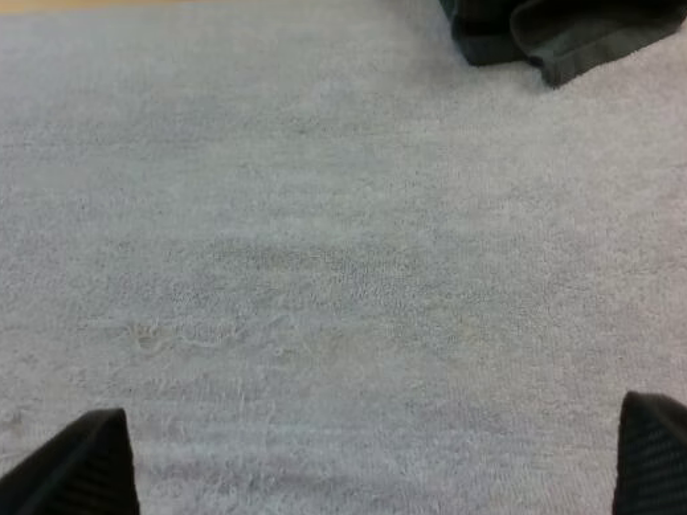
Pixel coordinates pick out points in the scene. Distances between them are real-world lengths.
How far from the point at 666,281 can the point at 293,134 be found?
0.26 meters

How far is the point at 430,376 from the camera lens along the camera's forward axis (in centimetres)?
39.4

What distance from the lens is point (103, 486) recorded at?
9.8 centimetres

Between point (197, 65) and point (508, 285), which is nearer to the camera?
point (508, 285)

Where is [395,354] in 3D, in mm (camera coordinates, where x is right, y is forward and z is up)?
(26, 406, -49)

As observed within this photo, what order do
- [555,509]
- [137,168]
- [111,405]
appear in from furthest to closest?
[137,168] → [111,405] → [555,509]

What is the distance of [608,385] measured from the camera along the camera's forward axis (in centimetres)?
37.7

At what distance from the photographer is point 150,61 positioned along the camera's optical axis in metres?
0.64

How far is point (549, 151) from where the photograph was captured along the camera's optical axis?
504 mm

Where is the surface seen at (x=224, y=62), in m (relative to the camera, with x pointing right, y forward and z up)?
(-0.092, 0.627, 0.150)

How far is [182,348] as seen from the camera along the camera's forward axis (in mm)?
427

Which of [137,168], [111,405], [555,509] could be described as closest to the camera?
[555,509]

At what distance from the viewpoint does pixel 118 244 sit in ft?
1.62

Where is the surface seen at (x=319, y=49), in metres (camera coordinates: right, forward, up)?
(-0.018, 0.623, 0.159)

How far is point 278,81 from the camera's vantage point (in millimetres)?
599

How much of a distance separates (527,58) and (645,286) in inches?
8.53

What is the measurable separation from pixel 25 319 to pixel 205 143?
174 millimetres

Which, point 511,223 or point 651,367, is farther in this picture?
point 511,223

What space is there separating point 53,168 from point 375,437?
319mm

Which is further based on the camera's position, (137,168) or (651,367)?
(137,168)

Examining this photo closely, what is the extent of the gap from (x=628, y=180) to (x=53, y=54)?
464 mm

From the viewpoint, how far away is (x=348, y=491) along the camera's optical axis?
354mm

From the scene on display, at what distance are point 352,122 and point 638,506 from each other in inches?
18.27
